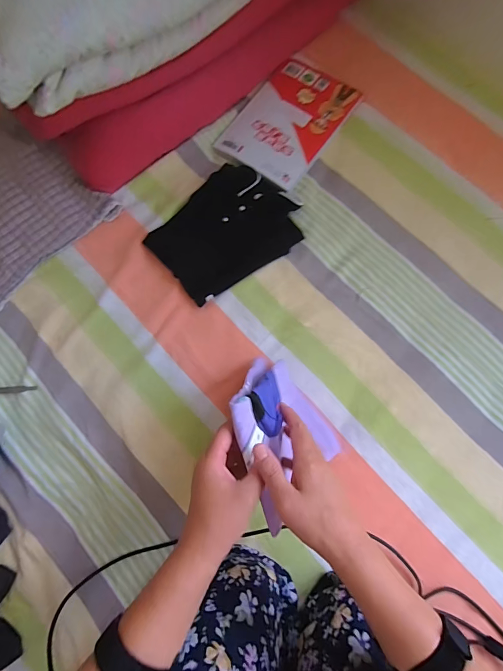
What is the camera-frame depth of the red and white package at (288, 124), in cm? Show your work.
Edges: (324, 72), (252, 168)
True size parallel to the image plane ≈ 21.8 cm
Size in the image = √((324 - 252)² + (168 - 72)²) = 120 px
Focal length ≈ 350 px
Depth = focal length × true size / size in the image = 350 × 21.8 / 120 = 63.6 cm
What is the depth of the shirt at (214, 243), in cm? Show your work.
Edges: (178, 281), (282, 189)
True size parallel to the image plane ≈ 23.3 cm
Size in the image = √((282 - 178)² + (281 - 189)²) = 139 px
Depth = focal length × true size / size in the image = 350 × 23.3 / 139 = 58.7 cm
